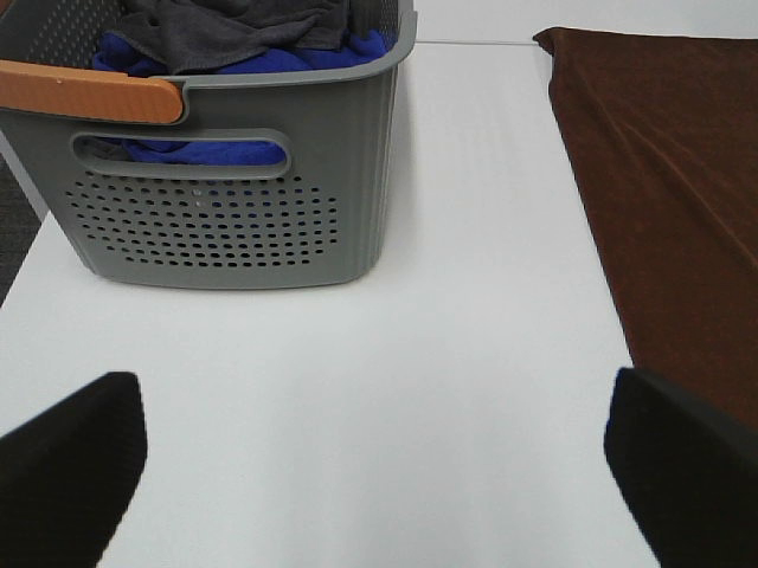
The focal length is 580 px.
| lateral and vertical end effector move to the orange handle at <85, 94> (centimeters; use signs: + is left and up) | +14.4, +4.4 |
| the grey perforated basket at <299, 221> offset left or right of the gripper (centimeters; positive means left) | +4.7 |
| the grey perforated basket range from camera (centimeters) | 38.6 |
